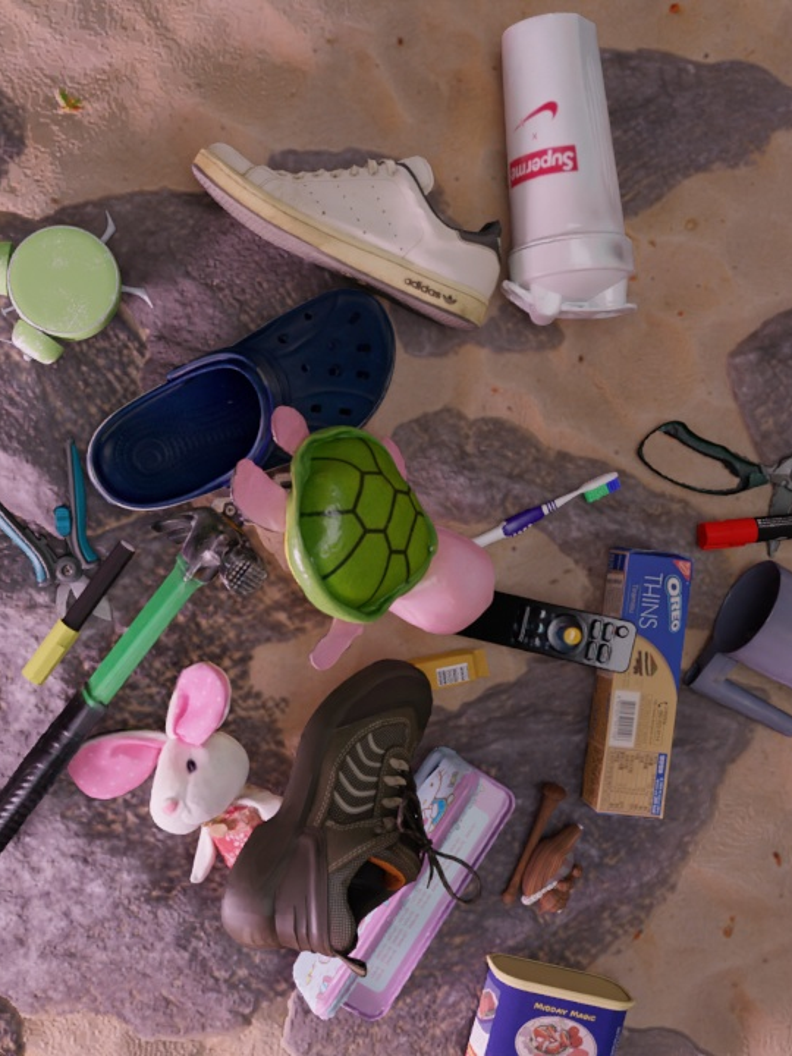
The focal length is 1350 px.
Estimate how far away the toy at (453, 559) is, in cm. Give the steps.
Opposite edges: (275, 410), (488, 607)
Real size across the line of sight ≈ 20.6 cm
Size in pixels = √((488 − 275)² + (607 − 410)²) = 290 px
Distance from the camera = focal length × real size ÷ size in pixels = 1350 × 20.6 ÷ 290 = 95.9 cm
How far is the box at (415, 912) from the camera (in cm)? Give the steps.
Opposite edges: (480, 770), (320, 1018)
Real size across the line of sight ≈ 22.3 cm
Size in pixels = √((480 − 320)² + (1018 − 770)²) = 295 px
Distance from the camera = focal length × real size ÷ size in pixels = 1350 × 22.3 ÷ 295 = 102.1 cm
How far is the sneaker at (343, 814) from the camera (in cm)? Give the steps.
Opposite edges: (411, 664), (263, 950)
Real size across the line of sight ≈ 22.3 cm
Size in pixels = √((411 − 263)² + (950 − 664)²) = 322 px
Distance from the camera = focal length × real size ÷ size in pixels = 1350 × 22.3 ÷ 322 = 93.5 cm
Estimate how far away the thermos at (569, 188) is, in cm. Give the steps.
Opposite edges: (567, 13), (569, 318)
Real size across the line of sight ≈ 23.1 cm
Size in pixels = √((569 − 567)² + (318 − 13)²) = 305 px
Distance from the camera = focal length × real size ÷ size in pixels = 1350 × 23.1 ÷ 305 = 102.2 cm
